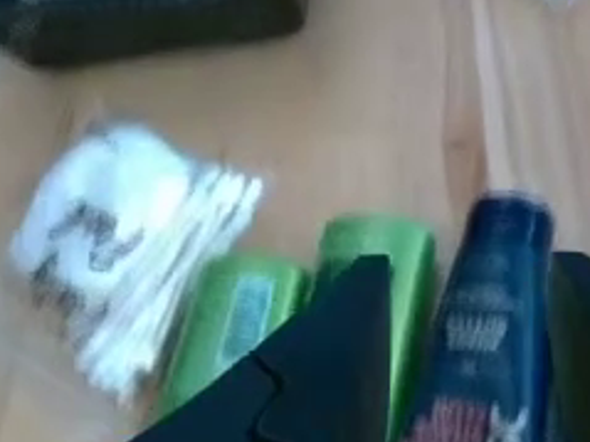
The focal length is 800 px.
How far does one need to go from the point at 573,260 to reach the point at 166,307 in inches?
7.70

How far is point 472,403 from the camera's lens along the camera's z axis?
0.222m

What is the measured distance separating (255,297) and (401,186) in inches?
2.74

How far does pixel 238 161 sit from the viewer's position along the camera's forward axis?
1.048ft

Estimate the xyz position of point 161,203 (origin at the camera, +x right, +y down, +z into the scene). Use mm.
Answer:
(-46, -7, 292)

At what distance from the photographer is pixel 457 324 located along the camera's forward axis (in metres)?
0.234

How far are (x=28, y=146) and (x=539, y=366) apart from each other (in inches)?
9.32

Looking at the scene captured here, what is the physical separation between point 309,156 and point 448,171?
0.055 metres

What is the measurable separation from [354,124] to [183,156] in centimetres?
6.6

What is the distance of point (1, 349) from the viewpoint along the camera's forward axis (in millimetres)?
309

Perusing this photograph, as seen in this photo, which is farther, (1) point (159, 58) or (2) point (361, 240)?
(1) point (159, 58)

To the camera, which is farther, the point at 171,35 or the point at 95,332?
the point at 171,35

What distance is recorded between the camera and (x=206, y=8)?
323mm

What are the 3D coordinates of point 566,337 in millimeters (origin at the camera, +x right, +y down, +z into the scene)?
(32, 14, 93)

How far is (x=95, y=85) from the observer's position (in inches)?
14.29

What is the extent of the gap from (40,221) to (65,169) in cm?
2.1

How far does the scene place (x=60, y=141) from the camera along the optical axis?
13.89 inches

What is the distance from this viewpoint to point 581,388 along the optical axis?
8.9cm

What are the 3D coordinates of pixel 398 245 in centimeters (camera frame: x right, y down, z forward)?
(3.4, 0.8, 25.6)

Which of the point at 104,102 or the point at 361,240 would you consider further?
the point at 104,102

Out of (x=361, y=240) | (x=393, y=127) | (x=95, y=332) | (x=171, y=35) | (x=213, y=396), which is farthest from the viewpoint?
(x=171, y=35)

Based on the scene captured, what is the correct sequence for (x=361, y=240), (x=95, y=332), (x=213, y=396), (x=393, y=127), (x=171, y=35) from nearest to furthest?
(x=213, y=396) < (x=361, y=240) < (x=95, y=332) < (x=393, y=127) < (x=171, y=35)

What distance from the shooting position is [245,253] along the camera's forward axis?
11.77 inches
